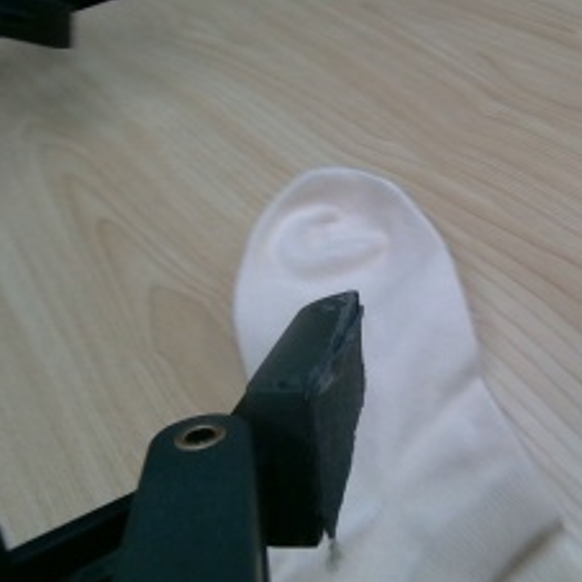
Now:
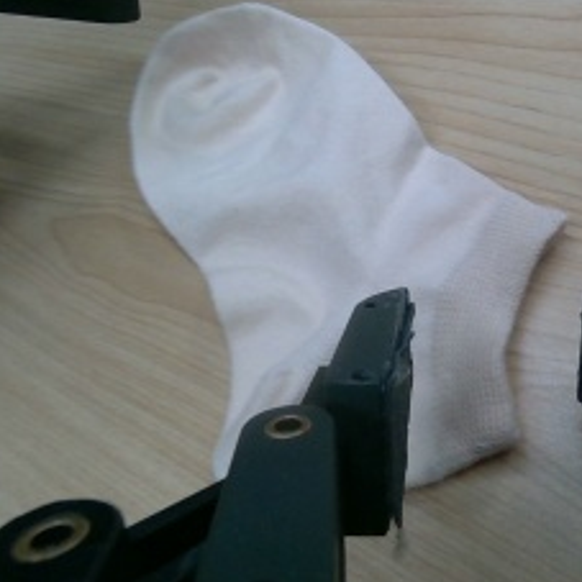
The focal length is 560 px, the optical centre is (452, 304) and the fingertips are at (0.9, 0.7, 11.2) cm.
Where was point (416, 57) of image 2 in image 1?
[504, 278]
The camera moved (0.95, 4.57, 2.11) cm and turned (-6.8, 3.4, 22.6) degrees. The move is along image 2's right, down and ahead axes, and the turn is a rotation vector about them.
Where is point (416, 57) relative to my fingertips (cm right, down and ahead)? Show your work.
Same point in image 1: (504, 278)
Lens distortion: small
With the camera's turn undone = (504, 278) rotated by (6.8, -3.4, -22.6) degrees = (445, 201)
Shift in y = 201 - 57 = 144 px
Pixels from centre = 201 - 304 = -103 px
Depth = (focal length * move down - pixels from centre * move ahead) / shift = (560 * 4.57 - (-103) * 2.11) / 144 = (2559.2 - (-217.33)) / 144 = 2776.53 / 144 = 19.3 cm
Right of the camera = (x - centre x) * depth / focal length = (416 - 452) * 19.3 / 560 = -1.2 cm
Down from the camera = (y - centre y) * depth / focal length = (57 - 304) * 19.3 / 560 = -8.5 cm
From the fingertips = (right, down, depth) - fingertips = (-1.2, -8.5, 19.3) - (0.9, 0.7, 11.2) = (-2.1, -9.2, 8.1) cm
If I closed now, would that point be between the fingertips? no
